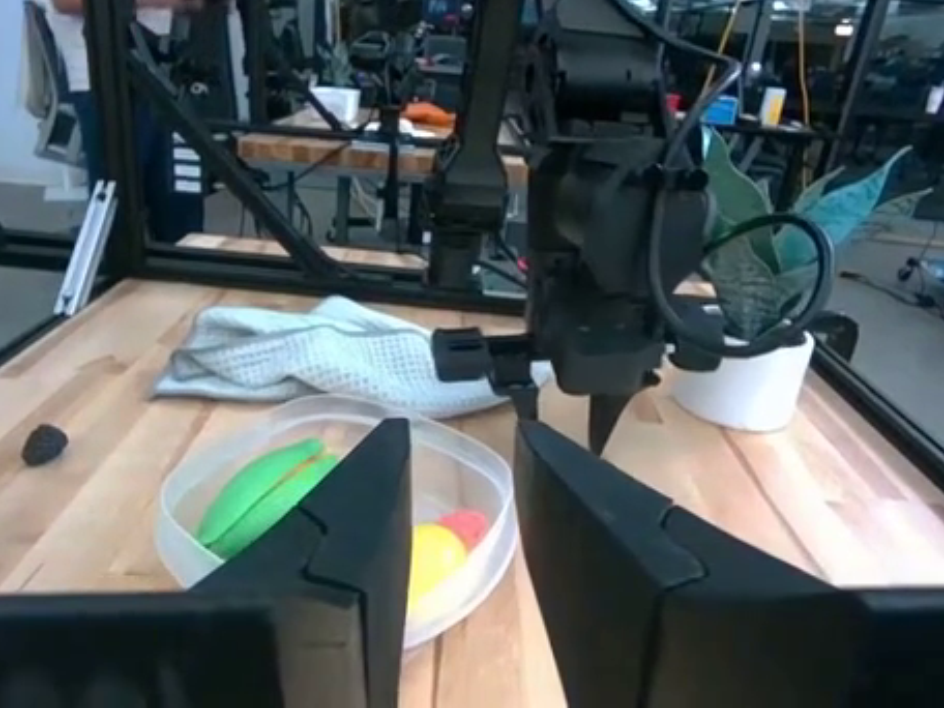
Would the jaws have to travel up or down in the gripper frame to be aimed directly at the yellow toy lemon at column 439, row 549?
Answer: The gripper should go down.
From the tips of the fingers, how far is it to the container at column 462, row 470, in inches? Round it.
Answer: 12 inches.
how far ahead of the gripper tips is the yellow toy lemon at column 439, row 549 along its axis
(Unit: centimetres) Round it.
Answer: 17 centimetres along the approach axis.
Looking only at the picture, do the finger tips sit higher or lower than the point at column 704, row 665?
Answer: In the picture, the finger tips appear higher than the point at column 704, row 665.
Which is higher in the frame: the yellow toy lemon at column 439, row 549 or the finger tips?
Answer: The finger tips are higher in the frame.
